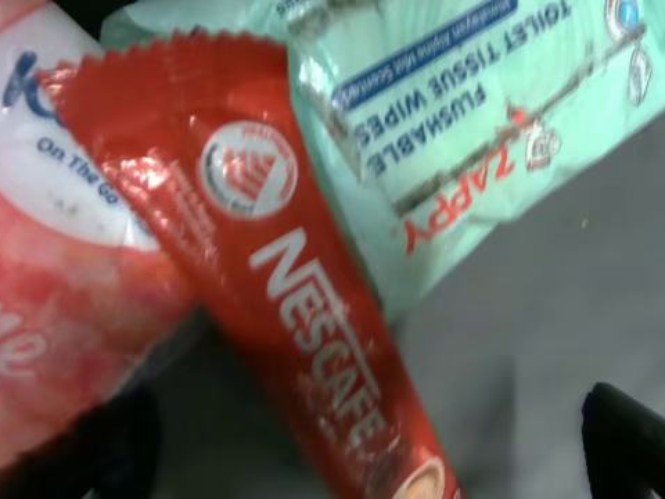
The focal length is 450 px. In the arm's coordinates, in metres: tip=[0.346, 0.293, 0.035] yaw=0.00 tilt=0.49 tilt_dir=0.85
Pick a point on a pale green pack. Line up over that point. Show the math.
Pale green pack: at (466, 97)
Where the gripper would land: (374, 409)
Gap right in the image ≈ 0.017 m
Gap up in the image ≈ 0.065 m
Image right, in the arm's axes = (cos(yaw), sin(yaw)) = (cos(0.00), sin(0.00)) = (1.000, 0.000)
Image up, in the arm's axes = (-sin(yaw), cos(yaw)) = (0.000, 1.000)
Move = gap right × image right + gap up × image up = 0.017 × (1.000, 0.000) + 0.065 × (0.000, 1.000) = (0.017, 0.065) m
Target = tip + move = (0.346, 0.293) + (0.017, 0.065) = (0.363, 0.358) m
Length of the move = √(0.017² + 0.065²) = 0.067 m
Lined up before the move (within 0.02 m)? 0.067 ≥ 0.02, so no
